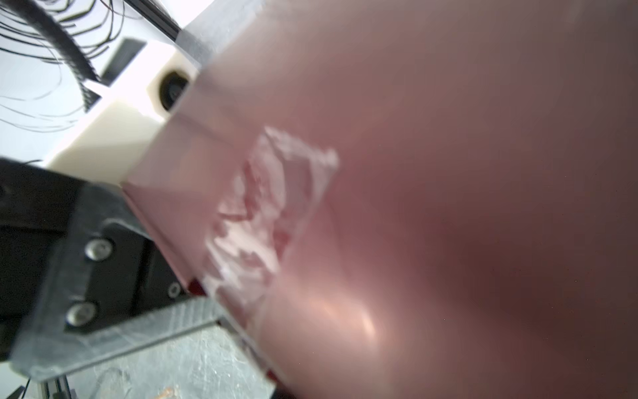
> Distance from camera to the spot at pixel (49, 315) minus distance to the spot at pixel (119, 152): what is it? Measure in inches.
-1.3
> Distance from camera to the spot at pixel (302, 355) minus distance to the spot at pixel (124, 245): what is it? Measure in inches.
-1.5
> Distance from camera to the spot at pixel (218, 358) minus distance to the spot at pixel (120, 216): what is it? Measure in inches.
3.6
